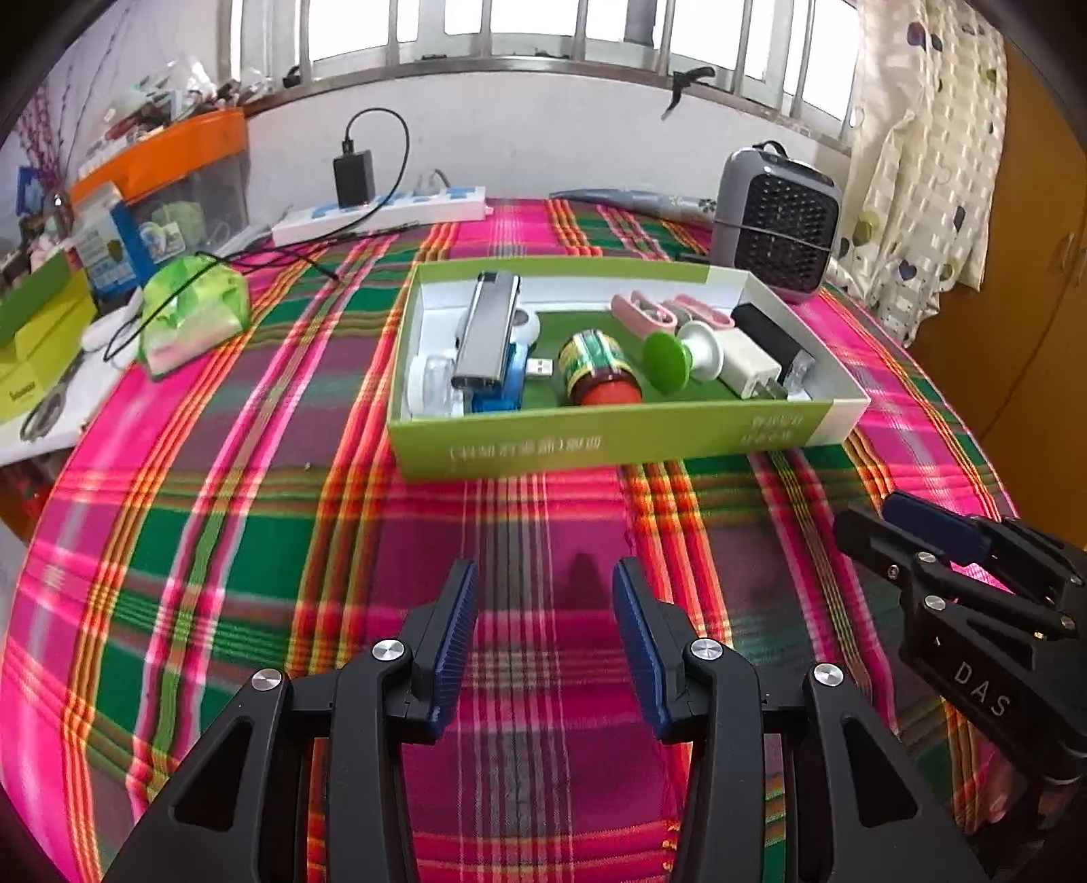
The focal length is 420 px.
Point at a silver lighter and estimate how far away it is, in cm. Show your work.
Position in the image: (484, 344)
Endpoints: (465, 327), (510, 335)
Size in the image = sqrt((510 - 465)^2 + (335 - 327)^2) = 46 px
Real size ≈ 2.1 cm
Depth = focal length * real size / size in the image = 420 * 2.1 / 46 = 19.2 cm
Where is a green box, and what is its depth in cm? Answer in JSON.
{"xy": [704, 421], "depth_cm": 16.3}
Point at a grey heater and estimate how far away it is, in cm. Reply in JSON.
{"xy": [775, 222], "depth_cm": 26.0}
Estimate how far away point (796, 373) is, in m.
0.21
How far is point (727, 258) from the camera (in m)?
0.29
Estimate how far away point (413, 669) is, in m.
0.07
